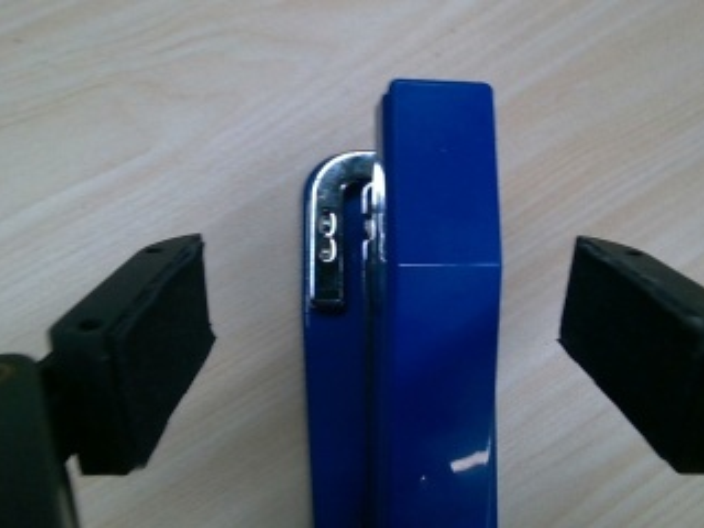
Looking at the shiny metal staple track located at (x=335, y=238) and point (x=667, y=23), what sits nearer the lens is the shiny metal staple track located at (x=335, y=238).
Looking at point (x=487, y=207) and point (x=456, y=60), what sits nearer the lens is point (x=487, y=207).
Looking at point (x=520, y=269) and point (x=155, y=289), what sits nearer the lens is point (x=155, y=289).
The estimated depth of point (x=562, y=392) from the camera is 148 mm.
